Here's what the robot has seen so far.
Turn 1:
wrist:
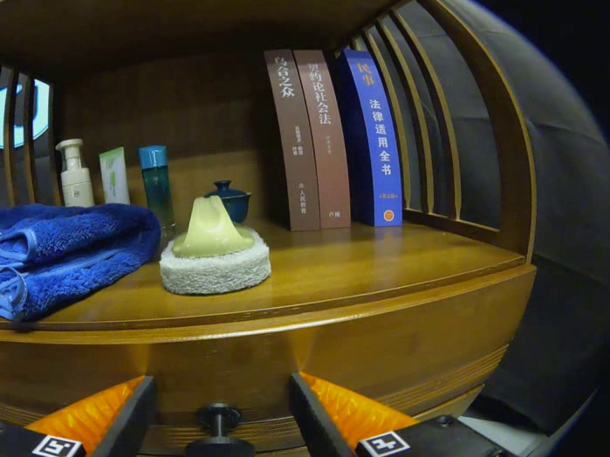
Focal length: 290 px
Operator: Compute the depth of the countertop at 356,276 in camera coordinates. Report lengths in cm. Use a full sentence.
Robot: Relative to the camera, the countertop at 356,276 sits at a depth of 18.5 cm.
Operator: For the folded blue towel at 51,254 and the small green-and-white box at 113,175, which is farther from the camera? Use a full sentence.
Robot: Looking at the folded blue towel at 51,254 and the small green-and-white box at 113,175, the one further back is the small green-and-white box.
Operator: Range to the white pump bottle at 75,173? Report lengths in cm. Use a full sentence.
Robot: Looking through the camera, the white pump bottle at 75,173 is about 29.6 cm away.
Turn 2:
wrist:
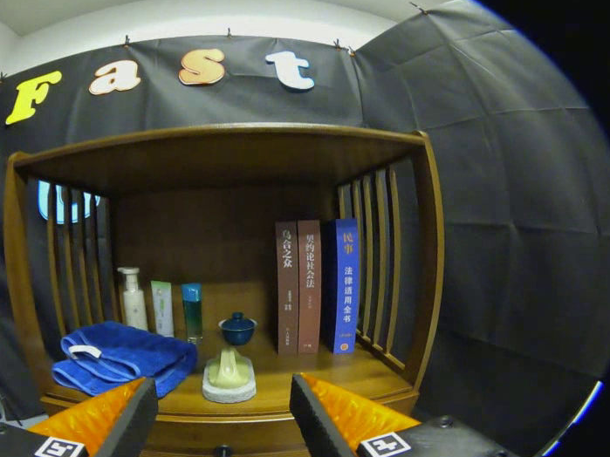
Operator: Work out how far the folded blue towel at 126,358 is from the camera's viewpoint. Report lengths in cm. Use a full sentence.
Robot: The camera sees the folded blue towel at 126,358 at a depth of 28.7 cm.
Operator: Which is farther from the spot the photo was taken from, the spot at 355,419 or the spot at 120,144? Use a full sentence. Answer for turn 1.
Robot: Of the spot at 355,419 and the spot at 120,144, the one farther from the camera is the spot at 120,144.
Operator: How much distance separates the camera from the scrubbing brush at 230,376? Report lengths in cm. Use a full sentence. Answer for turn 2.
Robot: The distance between the lens and the scrubbing brush at 230,376 is 31.3 cm.
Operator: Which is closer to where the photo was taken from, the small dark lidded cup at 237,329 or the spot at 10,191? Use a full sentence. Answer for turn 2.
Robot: Of the spot at 10,191 and the small dark lidded cup at 237,329, the one nearer the lens is the spot at 10,191.
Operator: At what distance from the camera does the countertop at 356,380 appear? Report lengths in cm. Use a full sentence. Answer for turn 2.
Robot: From where the picture was taken, the countertop at 356,380 is about 36.9 cm away.
